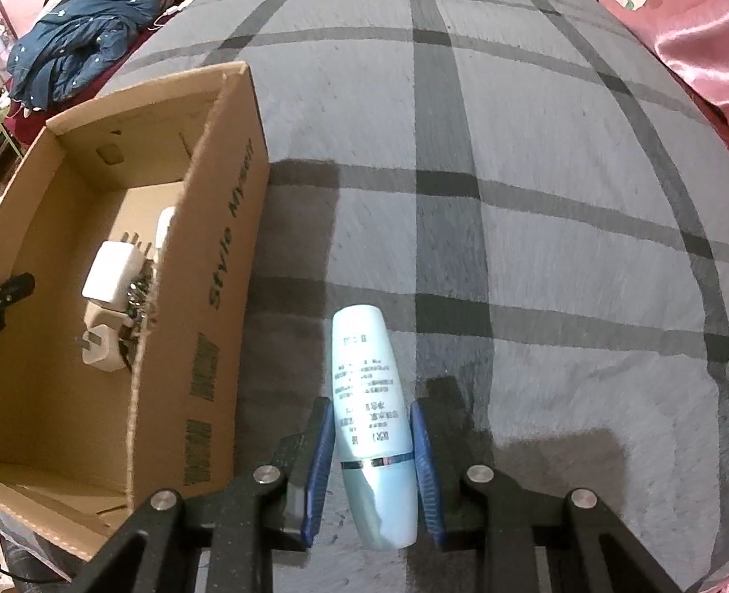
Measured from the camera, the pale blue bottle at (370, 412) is 107 mm away.
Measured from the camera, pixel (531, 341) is 226 mm away.
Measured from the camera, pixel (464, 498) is 67 mm away.
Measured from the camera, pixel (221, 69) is 194 mm away.
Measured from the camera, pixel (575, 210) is 271 mm away.
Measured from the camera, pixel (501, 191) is 278 mm away.
